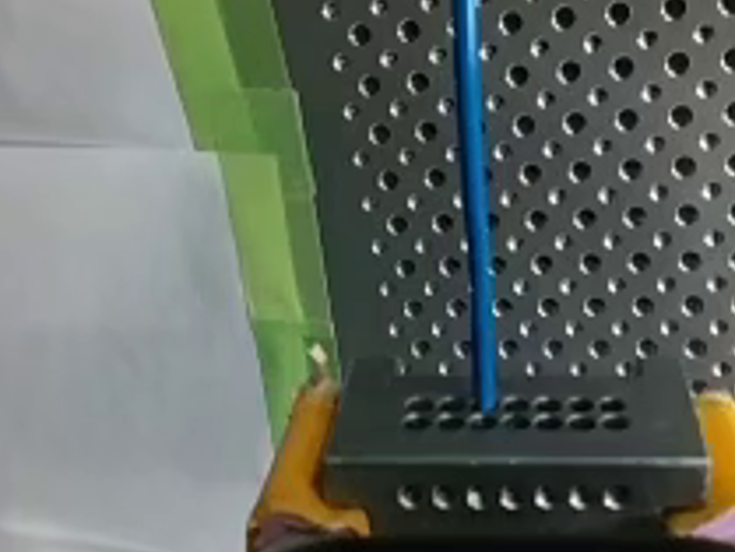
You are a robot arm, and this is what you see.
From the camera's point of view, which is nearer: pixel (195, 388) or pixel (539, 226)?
pixel (539, 226)
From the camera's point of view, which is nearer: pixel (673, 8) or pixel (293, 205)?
pixel (673, 8)
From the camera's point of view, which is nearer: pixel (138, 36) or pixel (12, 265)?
pixel (138, 36)
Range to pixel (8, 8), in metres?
approx. 0.463 m
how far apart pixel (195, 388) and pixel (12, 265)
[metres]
approx. 0.104 m
